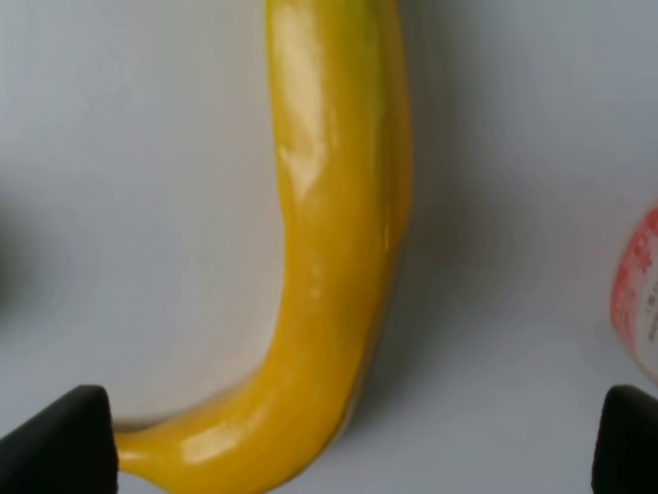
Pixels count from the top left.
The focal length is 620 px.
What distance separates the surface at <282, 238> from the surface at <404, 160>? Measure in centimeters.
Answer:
5
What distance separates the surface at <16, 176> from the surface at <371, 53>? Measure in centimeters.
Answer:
11
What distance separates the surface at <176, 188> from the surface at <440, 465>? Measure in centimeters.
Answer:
14
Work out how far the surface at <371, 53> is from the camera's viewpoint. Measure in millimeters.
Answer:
150
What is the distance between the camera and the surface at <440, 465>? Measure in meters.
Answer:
0.24
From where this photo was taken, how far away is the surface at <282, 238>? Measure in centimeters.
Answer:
20
